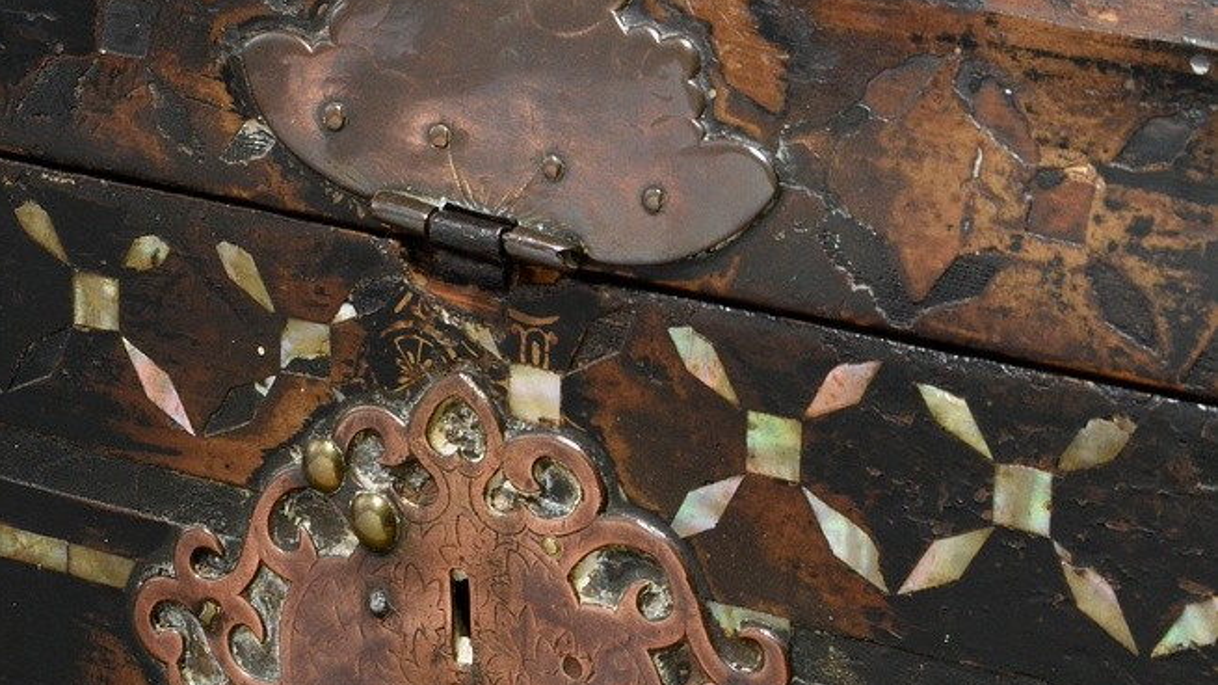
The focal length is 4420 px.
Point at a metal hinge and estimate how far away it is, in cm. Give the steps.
Position in the image: (514, 94)
Edges: (263, 26), (772, 168)
Apparent size = sqrt((772 - 263)^2 + (168 - 26)^2) = 528 px
Physical size ≈ 8.2 cm
Distance = focal length * physical size / apparent size = 4420 * 8.2 / 528 = 68.6 cm
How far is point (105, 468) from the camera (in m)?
0.755
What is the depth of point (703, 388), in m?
0.683
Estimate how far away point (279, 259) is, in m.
0.719
